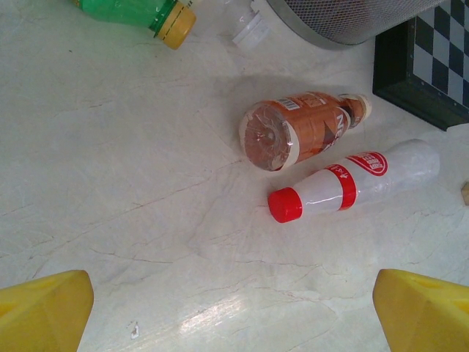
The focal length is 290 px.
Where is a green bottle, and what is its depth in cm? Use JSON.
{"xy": [171, 21], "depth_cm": 19.7}
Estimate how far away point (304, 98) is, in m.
0.235
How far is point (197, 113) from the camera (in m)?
0.246
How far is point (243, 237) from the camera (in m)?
0.259
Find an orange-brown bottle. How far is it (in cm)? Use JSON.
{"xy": [283, 131], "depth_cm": 21.3}
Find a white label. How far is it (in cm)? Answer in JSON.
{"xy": [289, 104], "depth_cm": 22.0}
